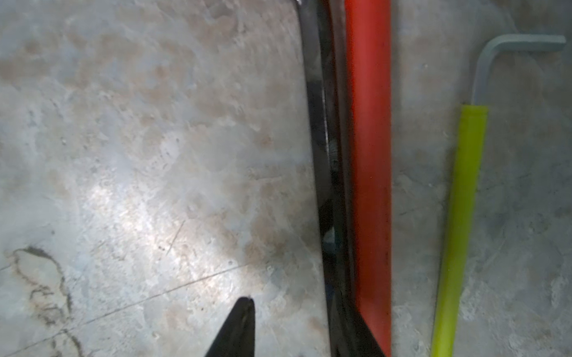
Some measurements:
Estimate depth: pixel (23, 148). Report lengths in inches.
3.6 inches
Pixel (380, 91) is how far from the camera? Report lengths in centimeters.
8.5 centimeters
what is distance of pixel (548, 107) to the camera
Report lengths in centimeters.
10.2 centimeters
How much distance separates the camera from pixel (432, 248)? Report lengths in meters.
0.116 meters
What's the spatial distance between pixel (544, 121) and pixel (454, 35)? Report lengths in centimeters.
4.9 centimeters
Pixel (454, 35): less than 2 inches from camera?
nope
